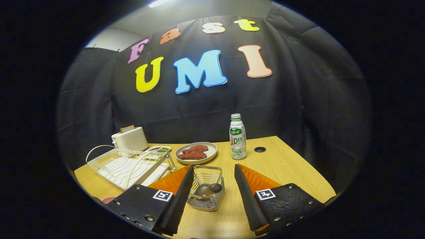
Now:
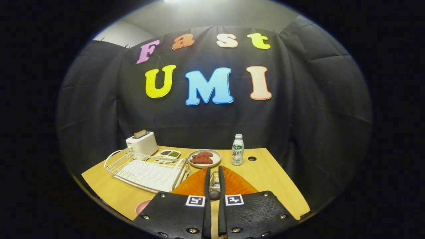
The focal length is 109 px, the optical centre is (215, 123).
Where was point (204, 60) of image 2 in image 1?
[192, 48]
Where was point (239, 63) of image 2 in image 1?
[229, 45]
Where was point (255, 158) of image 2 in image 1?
[264, 149]
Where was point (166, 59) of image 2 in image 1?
[155, 53]
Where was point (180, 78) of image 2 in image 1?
[169, 68]
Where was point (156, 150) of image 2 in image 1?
[146, 147]
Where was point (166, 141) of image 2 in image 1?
[158, 138]
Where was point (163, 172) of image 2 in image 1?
[144, 169]
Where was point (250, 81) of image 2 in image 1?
[244, 59]
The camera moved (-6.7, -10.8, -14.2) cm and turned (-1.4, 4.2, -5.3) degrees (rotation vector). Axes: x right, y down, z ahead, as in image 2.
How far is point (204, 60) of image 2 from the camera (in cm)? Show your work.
Match in image 1: (192, 48)
Lens distortion: too large to triangulate
Depth by eye ≈ 69.4 cm
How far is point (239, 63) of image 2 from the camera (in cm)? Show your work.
Match in image 1: (229, 45)
Lens distortion: too large to triangulate
Depth by eye ≈ 67.6 cm
